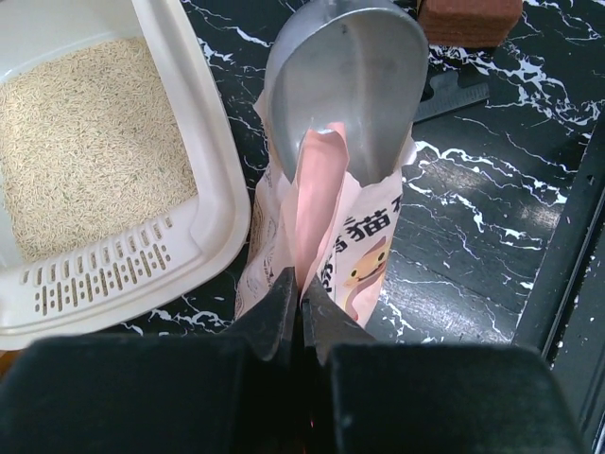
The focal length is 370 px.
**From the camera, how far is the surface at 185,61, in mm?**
346 mm or so.

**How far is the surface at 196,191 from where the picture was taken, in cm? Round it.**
The depth is 41 cm.

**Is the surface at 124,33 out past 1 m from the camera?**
nope

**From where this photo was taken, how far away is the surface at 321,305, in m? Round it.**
Maybe 0.10 m.

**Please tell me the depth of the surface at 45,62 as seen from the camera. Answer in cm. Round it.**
Maybe 44 cm.

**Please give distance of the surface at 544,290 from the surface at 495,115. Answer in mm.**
It comes to 204 mm.

